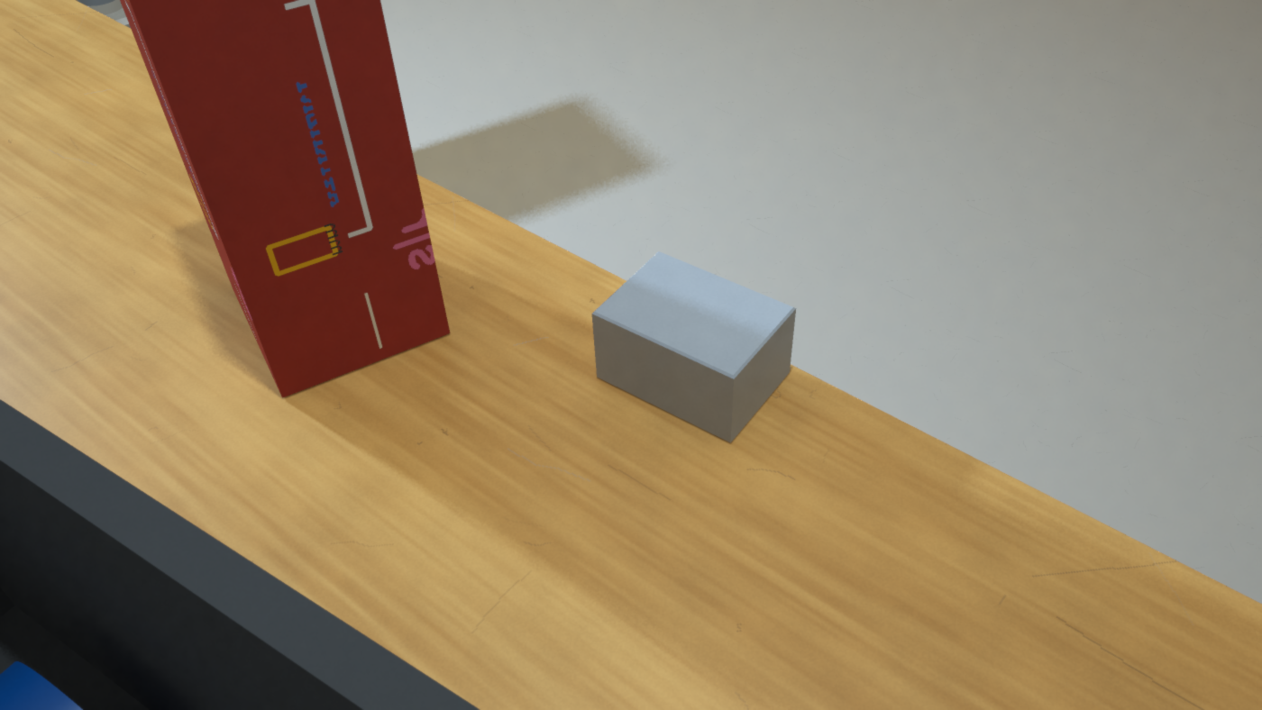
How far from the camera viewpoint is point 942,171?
1.989 meters

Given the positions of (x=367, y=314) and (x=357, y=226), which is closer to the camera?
(x=357, y=226)

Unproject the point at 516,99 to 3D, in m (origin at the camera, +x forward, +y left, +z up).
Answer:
(2.228, 0.243, 0.541)

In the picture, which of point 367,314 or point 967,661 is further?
point 367,314

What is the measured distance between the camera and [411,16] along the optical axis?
8.257ft

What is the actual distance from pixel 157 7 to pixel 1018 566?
0.281 m

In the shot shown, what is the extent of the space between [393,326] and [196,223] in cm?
13.0

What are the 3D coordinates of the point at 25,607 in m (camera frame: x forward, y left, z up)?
(0.295, 0.170, -0.071)

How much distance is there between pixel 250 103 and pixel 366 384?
4.36 inches

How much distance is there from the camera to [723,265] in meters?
1.812

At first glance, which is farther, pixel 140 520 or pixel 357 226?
pixel 357 226

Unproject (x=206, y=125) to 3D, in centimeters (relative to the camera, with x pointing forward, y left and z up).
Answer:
(29.3, 11.8, 6.4)

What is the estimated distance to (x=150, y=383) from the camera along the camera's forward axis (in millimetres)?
373

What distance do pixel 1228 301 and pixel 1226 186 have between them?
0.335 meters

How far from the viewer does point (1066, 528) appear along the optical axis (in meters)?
0.316

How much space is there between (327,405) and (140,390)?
69 millimetres

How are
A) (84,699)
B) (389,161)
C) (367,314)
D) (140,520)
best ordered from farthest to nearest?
(367,314) > (389,161) > (84,699) > (140,520)

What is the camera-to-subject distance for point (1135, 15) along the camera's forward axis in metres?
2.402

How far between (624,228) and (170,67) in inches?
64.09

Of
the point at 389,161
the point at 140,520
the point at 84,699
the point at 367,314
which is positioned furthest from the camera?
the point at 367,314

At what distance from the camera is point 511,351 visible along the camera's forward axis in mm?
379

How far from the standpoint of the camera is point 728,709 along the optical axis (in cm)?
27.8

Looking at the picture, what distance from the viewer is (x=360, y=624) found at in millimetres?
300
